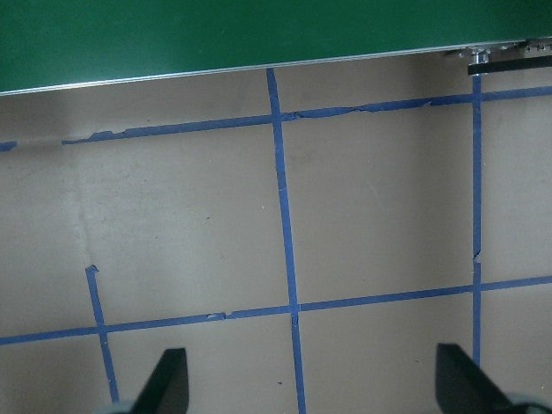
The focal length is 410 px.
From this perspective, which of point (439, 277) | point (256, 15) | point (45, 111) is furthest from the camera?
point (439, 277)

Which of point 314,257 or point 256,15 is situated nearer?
point 256,15

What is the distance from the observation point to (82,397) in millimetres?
541

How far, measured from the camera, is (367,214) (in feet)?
1.649

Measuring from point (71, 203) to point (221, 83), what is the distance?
228mm

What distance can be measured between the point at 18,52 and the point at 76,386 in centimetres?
41.3

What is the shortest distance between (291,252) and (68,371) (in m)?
0.332

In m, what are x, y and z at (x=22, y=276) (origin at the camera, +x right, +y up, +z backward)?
(-0.314, -0.086, -0.505)

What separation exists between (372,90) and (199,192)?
9.30 inches

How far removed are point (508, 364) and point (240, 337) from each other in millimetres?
368

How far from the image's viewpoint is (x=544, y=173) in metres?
0.499

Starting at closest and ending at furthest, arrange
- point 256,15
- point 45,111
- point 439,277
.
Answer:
point 256,15 < point 45,111 < point 439,277

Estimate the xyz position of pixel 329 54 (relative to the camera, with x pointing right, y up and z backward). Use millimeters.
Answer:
(52, 147, -393)

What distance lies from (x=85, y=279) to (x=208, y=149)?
0.738 feet

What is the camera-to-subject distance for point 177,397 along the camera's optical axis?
13.1 cm

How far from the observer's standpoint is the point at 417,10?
1.279 ft

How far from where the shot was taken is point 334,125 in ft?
1.574

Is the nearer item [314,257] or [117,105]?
[117,105]

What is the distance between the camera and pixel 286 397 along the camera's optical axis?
21.67 inches

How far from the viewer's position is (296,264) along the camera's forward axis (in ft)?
1.682

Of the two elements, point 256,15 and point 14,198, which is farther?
point 14,198

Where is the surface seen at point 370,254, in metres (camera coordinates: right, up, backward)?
(0.120, -0.060, -0.513)

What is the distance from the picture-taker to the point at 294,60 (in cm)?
39.3
